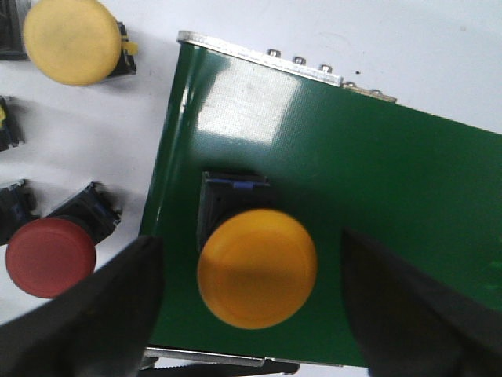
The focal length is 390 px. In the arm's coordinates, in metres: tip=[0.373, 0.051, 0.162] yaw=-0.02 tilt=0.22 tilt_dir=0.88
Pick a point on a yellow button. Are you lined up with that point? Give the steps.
Yellow button: at (256, 272)
Going straight down, the gripper lands at: (247, 275)
Gap right in the image ≈ 0.003 m
Gap up in the image ≈ 0.000 m
Image right, in the arm's axes = (cos(yaw), sin(yaw)) = (cos(-0.02), sin(-0.02)) = (1.000, -0.020)
Image up, in the arm's axes = (-sin(yaw), cos(yaw)) = (0.020, 1.000)
Move = gap right · image right + gap up · image up = 0.003 · (1.000, -0.020) + 0.000 · (0.020, 1.000) = (0.003, 0.000) m
Target = tip + move = (0.373, 0.051) + (0.003, 0.000) = (0.376, 0.051) m
Length of the move = √(0.003² + 0.000²) = 0.003 m
Lined up (within 0.02 m)? 0.003 < 0.02, so yes
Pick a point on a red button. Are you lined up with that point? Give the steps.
Red button: at (51, 253)
Going straight down, the gripper lands at: (247, 275)
Gap right in the image ≈ -0.079 m
Gap up in the image ≈ -0.019 m, after correcting for the viewing angle (in raw pixels, the point is above the landing spot)
Image right, in the arm's axes = (cos(yaw), sin(yaw)) = (cos(-0.02), sin(-0.02)) = (1.000, -0.020)
Image up, in the arm's axes = (-sin(yaw), cos(yaw)) = (0.020, 1.000)
Move = gap right · image right + gap up · image up = -0.079 · (1.000, -0.020) + (-0.019) · (0.020, 1.000) = (-0.079, -0.017) m
Target = tip + move = (0.373, 0.051) + (-0.079, -0.017) = (0.294, 0.034) m
Length of the move = √((-0.079)² + (-0.017)²) = 0.081 m
Lined up (within 0.02 m)? 0.081 ≥ 0.02, so no
